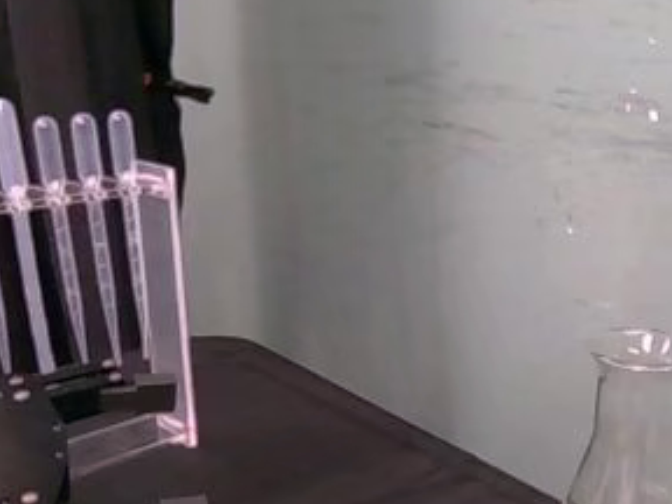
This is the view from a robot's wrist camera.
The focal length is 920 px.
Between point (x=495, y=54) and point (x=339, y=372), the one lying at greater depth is point (x=339, y=372).
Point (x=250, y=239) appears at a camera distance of one hundred thirty-eight centimetres.
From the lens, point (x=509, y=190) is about ninety-two centimetres away.
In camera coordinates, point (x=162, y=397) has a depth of forty-two centimetres.
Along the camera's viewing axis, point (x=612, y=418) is thirty-eight centimetres out.
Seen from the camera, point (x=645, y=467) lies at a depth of thirty-eight centimetres.
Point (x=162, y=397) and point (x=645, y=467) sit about twenty-two centimetres from each other.
